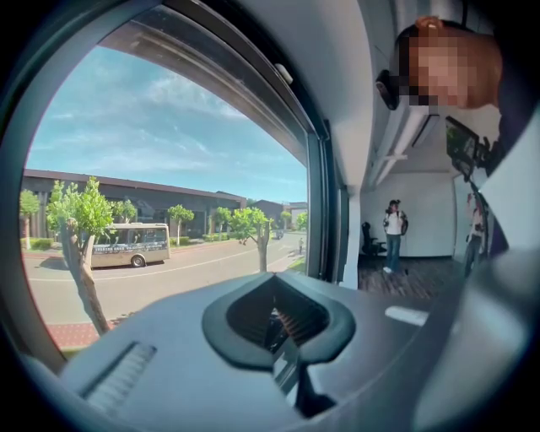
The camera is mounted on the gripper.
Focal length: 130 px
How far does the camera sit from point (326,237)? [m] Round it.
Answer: The camera is separated from point (326,237) by 0.59 m.
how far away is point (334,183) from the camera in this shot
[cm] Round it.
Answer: The estimated depth of point (334,183) from the camera is 60 cm.
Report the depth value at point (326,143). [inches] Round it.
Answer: Point (326,143) appears at a camera distance of 23 in.
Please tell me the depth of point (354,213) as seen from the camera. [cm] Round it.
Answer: Seen from the camera, point (354,213) lies at a depth of 224 cm.
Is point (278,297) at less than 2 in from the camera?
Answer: No.
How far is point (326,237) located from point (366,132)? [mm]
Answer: The straight-line distance between point (326,237) and point (366,132) is 635 mm.
